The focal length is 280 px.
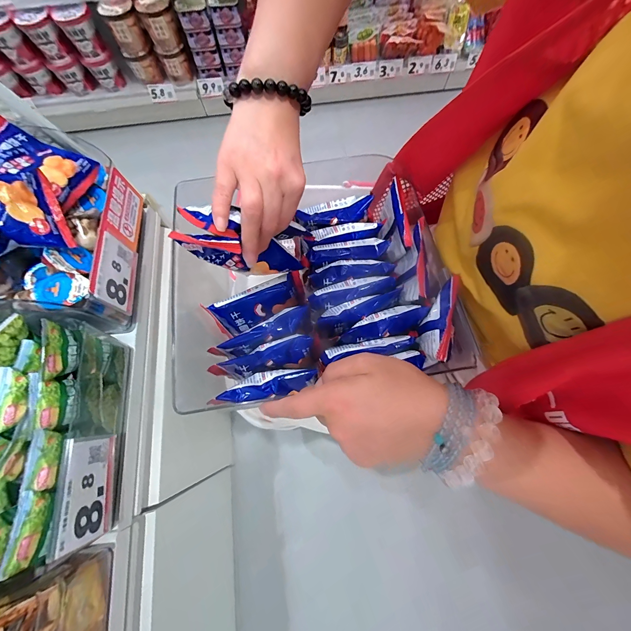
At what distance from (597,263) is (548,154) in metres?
0.068

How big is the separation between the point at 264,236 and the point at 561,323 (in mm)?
225

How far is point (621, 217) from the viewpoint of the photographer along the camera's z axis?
144mm

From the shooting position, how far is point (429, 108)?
117.7 cm

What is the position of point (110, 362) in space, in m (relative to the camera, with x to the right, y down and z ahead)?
(-0.254, 0.058, 0.351)

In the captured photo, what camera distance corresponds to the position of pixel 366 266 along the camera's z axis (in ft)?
1.062

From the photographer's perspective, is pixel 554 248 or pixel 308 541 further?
pixel 308 541

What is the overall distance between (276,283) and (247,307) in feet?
0.139

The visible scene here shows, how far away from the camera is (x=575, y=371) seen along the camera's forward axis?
6.75 inches

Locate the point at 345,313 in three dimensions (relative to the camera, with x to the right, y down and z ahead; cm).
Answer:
(3.2, -0.2, 30.5)

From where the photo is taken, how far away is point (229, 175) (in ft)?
0.734

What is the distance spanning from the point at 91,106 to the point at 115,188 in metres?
1.044

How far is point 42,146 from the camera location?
34.5cm

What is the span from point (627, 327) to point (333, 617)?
63.8 centimetres

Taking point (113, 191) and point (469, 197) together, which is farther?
point (113, 191)

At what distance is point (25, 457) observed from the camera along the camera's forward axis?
0.247 m

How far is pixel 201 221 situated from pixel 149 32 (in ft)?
3.787

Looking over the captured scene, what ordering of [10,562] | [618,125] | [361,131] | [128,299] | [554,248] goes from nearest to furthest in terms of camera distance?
[618,125] → [554,248] → [10,562] → [128,299] → [361,131]

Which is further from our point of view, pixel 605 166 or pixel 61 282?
pixel 61 282

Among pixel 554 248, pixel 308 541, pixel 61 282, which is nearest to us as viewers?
pixel 554 248

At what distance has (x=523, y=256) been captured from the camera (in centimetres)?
19.2

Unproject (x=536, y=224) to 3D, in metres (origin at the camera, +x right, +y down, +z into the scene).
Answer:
(0.141, -0.058, 0.180)

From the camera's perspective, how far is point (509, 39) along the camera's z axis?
0.209m
